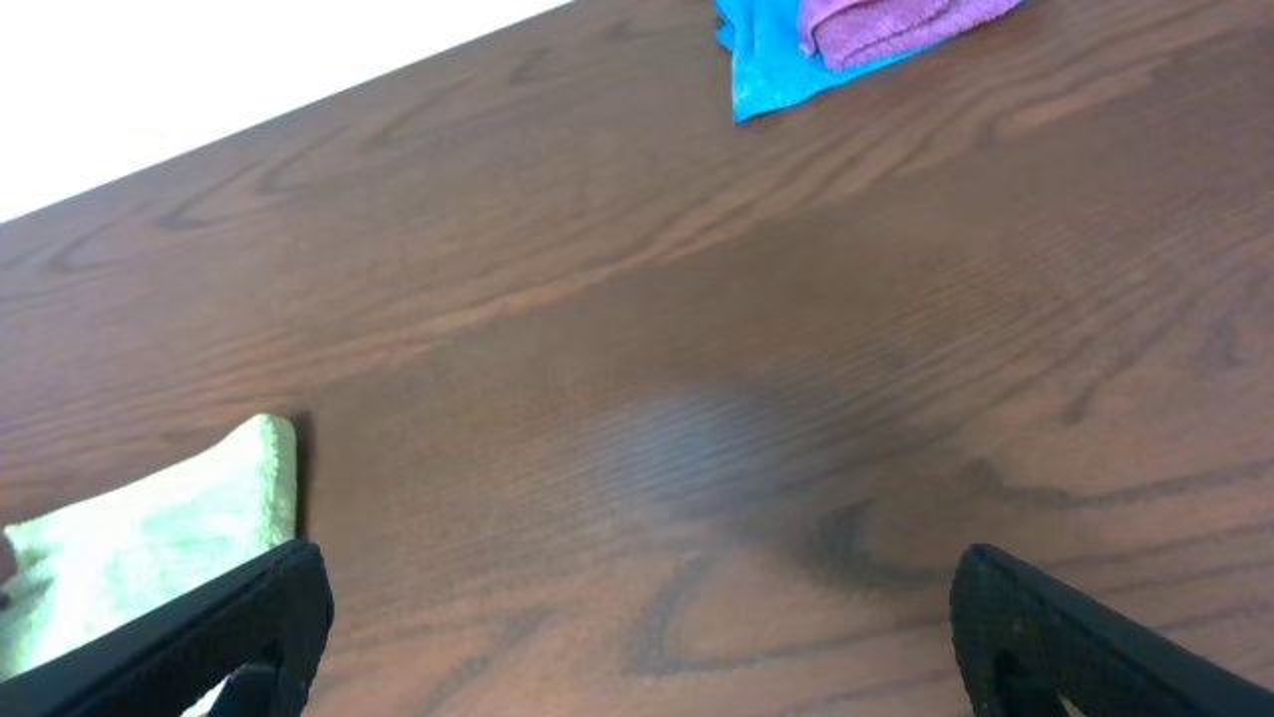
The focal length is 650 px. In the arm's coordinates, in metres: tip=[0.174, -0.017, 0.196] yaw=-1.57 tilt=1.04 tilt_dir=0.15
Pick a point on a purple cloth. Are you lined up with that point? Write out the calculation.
Purple cloth: pixel (850, 32)
Spot straight below the gripper: below the image
Error right in the image ≈ 0.105 m
Error up in the image ≈ 0.400 m
Image right, in the arm's axes = (cos(yaw), sin(yaw)) = (cos(-1.57), sin(-1.57)) = (0.001, -1.000)
Image up, in the arm's axes = (-sin(yaw), cos(yaw)) = (1.000, 0.001)
Move = error right · image right + error up · image up = 0.105 · (0.001, -1.000) + 0.400 · (1.000, 0.001) = (0.400, -0.105) m
Target = tip + move = (0.174, -0.017) + (0.400, -0.105) = (0.574, -0.122) m
Length of the move = √(0.400² + (-0.105)²) = 0.414 m
Lined up (within 0.02 m)? 0.414 ≥ 0.02, so no
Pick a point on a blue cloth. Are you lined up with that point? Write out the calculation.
Blue cloth: pixel (781, 78)
Spot straight below the gripper: below the image
Error right in the image ≈ 0.056 m
Error up in the image ≈ 0.389 m
Image right, in the arm's axes = (cos(yaw), sin(yaw)) = (cos(-1.57), sin(-1.57)) = (0.001, -1.000)
Image up, in the arm's axes = (-sin(yaw), cos(yaw)) = (1.000, 0.001)
Move = error right · image right + error up · image up = 0.056 · (0.001, -1.000) + 0.389 · (1.000, 0.001) = (0.389, -0.056) m
Target = tip + move = (0.174, -0.017) + (0.389, -0.056) = (0.563, -0.073) m
Length of the move = √(0.389² + (-0.056)²) = 0.393 m
Lined up (within 0.02 m)? 0.393 ≥ 0.02, so no
